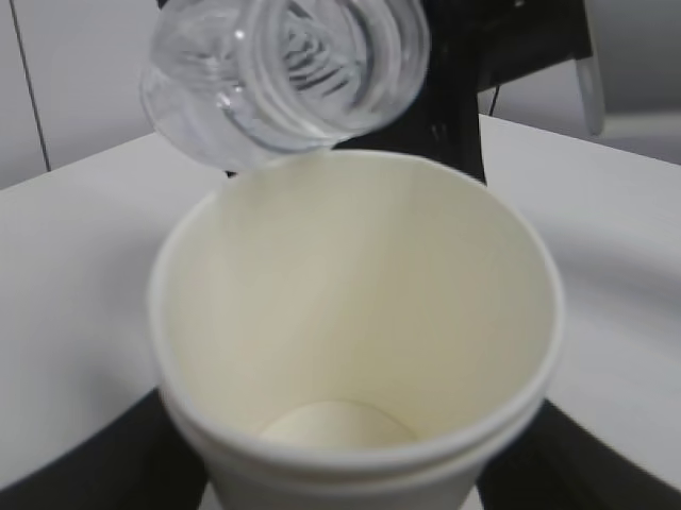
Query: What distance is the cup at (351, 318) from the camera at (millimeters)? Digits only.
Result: 141
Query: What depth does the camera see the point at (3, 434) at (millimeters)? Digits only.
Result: 211
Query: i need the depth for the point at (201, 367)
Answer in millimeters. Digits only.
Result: 102
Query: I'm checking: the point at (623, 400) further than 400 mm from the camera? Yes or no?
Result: No.
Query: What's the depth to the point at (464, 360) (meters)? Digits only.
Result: 0.119
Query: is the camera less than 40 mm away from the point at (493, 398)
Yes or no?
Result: No.
